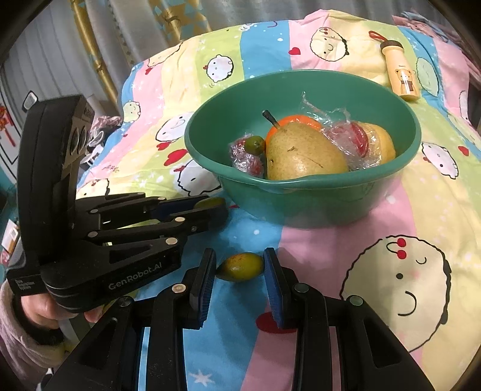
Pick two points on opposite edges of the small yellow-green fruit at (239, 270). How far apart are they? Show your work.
True size ≈ 1.8 cm
Endpoints: (238, 253), (241, 282)
Size in the image = sqrt((241 - 238)^2 + (282 - 253)^2) = 29 px
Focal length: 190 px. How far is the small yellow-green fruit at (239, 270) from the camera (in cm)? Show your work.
Depth = focal length * true size / size in the image = 190 * 1.8 / 29 = 11.8 cm
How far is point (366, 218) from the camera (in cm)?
12.5
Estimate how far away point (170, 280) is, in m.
0.143
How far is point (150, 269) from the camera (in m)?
0.086
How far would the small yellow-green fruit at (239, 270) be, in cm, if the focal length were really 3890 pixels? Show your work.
Depth = focal length * true size / size in the image = 3890 * 1.8 / 29 = 241.4 cm
